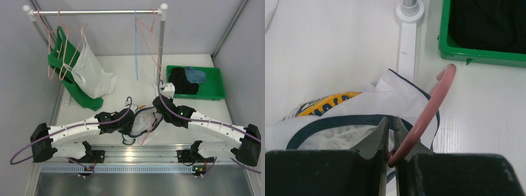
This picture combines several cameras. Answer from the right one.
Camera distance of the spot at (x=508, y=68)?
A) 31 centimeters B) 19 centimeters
A
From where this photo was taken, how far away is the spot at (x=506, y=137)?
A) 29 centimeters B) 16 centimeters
A
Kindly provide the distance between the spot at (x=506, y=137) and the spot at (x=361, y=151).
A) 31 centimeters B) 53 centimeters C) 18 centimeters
A
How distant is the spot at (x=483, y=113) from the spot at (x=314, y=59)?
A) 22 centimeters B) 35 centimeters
B
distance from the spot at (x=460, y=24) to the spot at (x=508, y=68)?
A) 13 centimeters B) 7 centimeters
A
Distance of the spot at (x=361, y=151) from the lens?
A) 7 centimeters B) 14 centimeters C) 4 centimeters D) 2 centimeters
A
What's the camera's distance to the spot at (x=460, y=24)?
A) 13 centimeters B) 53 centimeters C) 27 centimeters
C
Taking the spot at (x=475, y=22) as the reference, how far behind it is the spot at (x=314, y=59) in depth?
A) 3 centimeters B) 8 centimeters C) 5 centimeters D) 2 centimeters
B
